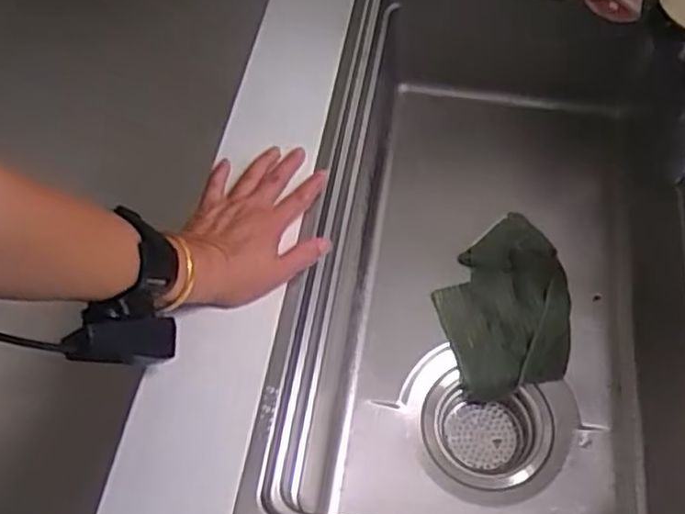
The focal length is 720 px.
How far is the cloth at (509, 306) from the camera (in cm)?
84.9
